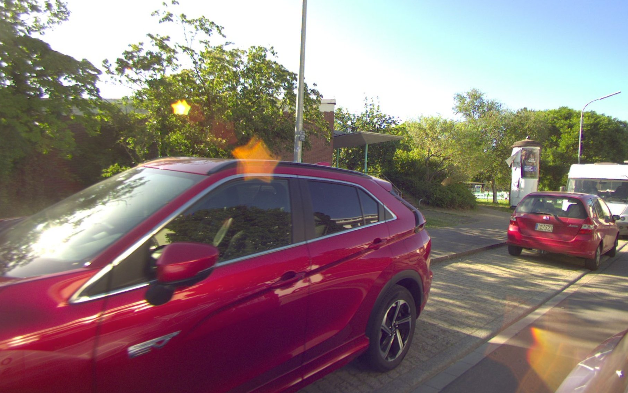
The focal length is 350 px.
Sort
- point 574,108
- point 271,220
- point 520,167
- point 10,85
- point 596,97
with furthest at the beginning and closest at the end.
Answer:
point 574,108, point 596,97, point 520,167, point 10,85, point 271,220

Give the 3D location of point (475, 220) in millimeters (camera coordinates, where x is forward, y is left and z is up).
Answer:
(13719, -6385, -919)

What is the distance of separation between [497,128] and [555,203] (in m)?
19.8

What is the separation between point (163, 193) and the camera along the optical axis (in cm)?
181

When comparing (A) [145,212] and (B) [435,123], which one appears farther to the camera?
(B) [435,123]

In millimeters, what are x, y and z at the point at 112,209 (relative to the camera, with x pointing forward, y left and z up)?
(1739, 1020, -64)

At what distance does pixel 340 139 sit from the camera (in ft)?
71.2

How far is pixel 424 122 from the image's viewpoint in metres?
18.3

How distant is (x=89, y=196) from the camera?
1.95 m

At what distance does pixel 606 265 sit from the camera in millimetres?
7287

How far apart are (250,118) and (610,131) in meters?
31.0

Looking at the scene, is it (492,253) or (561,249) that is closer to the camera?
(561,249)

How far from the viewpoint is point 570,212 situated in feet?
23.9

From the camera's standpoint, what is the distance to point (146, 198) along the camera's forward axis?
1770mm

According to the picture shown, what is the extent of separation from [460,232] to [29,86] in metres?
12.1

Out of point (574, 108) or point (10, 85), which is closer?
point (10, 85)

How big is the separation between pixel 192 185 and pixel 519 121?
28.4m

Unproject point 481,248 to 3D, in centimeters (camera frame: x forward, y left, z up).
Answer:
(819, -395, -118)

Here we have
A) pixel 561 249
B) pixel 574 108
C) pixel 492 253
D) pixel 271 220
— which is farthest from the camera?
pixel 574 108

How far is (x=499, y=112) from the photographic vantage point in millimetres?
26307

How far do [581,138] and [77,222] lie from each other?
35243mm

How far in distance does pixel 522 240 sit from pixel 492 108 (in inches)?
937

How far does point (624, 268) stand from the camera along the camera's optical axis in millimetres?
6941
